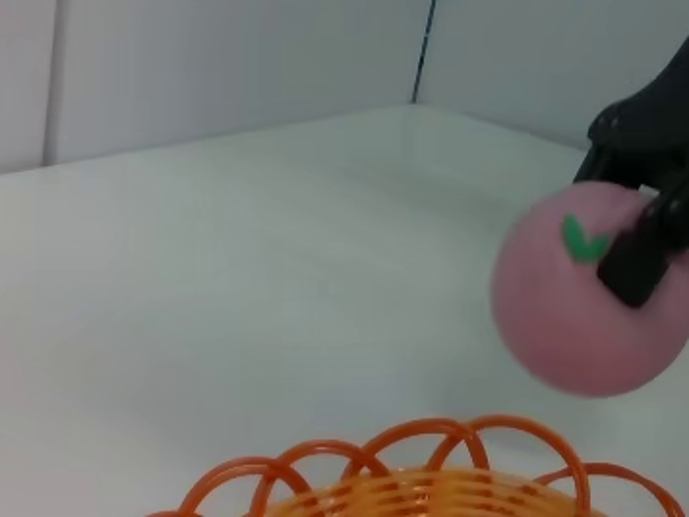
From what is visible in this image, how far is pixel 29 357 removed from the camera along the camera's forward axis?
408mm

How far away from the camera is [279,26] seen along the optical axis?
0.71 meters

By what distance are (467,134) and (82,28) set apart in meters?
0.32

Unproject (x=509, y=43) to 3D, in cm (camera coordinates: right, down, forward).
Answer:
(11.8, -15.4, 83.9)

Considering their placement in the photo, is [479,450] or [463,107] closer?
[479,450]

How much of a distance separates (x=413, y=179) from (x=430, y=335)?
0.751 ft

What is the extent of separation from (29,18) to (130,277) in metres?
0.15

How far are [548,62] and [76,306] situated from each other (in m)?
0.48

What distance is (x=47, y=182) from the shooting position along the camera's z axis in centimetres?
57.9

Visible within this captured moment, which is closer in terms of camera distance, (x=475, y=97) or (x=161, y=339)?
(x=161, y=339)

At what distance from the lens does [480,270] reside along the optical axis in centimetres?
56.5

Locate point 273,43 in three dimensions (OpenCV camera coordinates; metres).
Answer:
(-0.042, -0.129, 0.712)

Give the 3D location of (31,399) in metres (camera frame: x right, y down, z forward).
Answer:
(-0.099, 0.045, 0.381)

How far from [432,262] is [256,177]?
12.9cm

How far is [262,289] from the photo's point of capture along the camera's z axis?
0.50m

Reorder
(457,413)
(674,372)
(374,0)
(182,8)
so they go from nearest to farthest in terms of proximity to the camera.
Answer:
(457,413) < (674,372) < (182,8) < (374,0)

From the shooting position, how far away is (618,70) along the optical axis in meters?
0.81

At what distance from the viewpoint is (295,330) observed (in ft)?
1.52

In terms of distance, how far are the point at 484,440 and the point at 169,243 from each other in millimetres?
192

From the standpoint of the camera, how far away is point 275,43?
71.4 centimetres

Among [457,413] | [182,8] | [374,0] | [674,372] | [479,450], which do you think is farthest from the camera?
[374,0]

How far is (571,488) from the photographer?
381 millimetres
